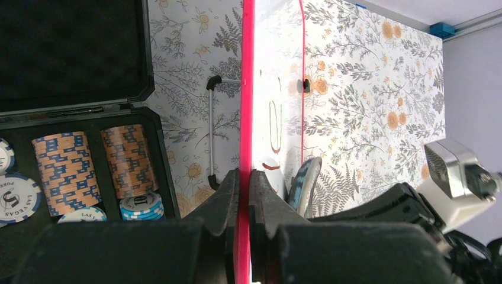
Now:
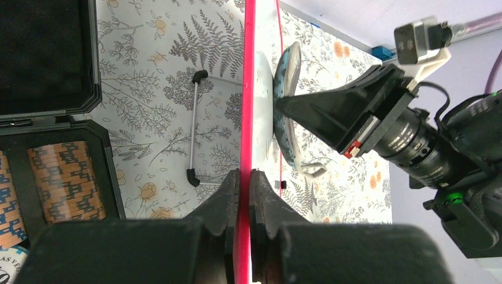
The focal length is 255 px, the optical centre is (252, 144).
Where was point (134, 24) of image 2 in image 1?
[181, 21]
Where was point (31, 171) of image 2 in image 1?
[103, 148]
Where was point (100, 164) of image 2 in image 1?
[154, 144]
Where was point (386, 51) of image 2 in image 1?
[448, 28]
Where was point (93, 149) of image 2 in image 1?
[148, 132]
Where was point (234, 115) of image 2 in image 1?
hidden
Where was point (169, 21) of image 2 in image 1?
[212, 15]
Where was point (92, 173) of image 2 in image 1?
[147, 151]
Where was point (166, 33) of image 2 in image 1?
[209, 26]
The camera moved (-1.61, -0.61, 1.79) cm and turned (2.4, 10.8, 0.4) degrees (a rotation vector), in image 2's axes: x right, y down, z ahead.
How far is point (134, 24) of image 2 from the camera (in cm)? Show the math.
In image 1: (181, 21)
Lens distortion: small
With the camera's turn undone = (181, 21) rotated by (-2.4, -10.8, -0.4) degrees = (127, 26)
Disparity in x = 127 - 134 = -7 px, too small to triangulate
Estimated depth: about 30.1 cm
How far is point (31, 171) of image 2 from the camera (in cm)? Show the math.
In image 1: (103, 148)
Lens distortion: small
With the camera's turn undone = (103, 148) rotated by (-2.4, -10.8, -0.4) degrees = (29, 161)
Disparity in y = 161 - 171 = -10 px
Pixels from centre = 161 - 144 = 17 px
Depth = (focal length * move down - pixels from centre * move ahead) / disparity = (255 * (-0.61) - 17 * 1.79) / (-10) = (-155.55 - 30.43) / (-10) = -185.98 / (-10) = 18.6 cm
